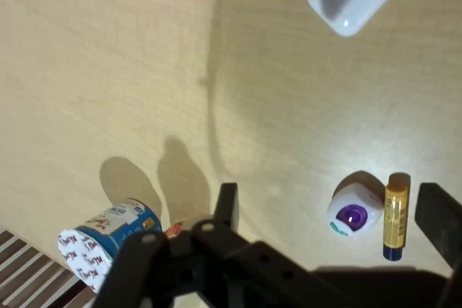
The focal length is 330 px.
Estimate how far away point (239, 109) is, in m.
0.300
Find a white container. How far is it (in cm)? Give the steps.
Location: (356, 206)
Opposite edges: (336, 233), (370, 190)
Apparent span = sqrt((370 - 336)**2 + (233 - 190)**2) = 55 px
Real span ~ 4.6 cm
Distance = focal length * real span / apparent span = 330 * 4.6 / 55 = 27.6 cm
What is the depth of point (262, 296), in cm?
8.5
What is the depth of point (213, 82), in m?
0.300
